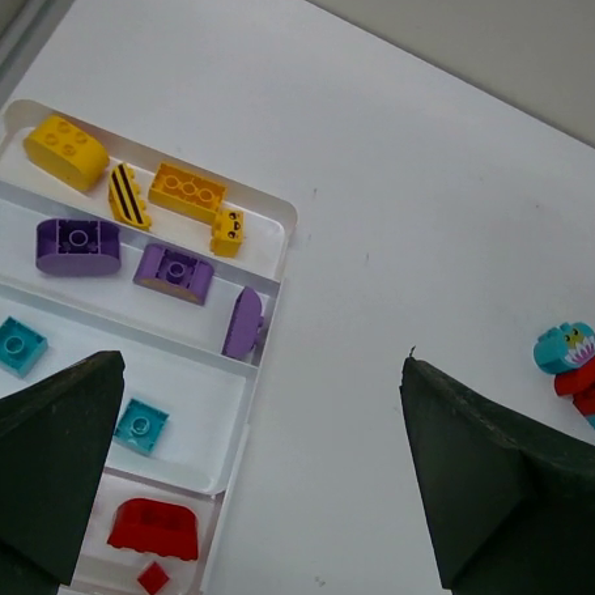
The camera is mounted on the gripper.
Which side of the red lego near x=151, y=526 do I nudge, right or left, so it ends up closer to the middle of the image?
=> left
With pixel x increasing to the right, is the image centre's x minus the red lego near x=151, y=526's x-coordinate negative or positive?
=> positive
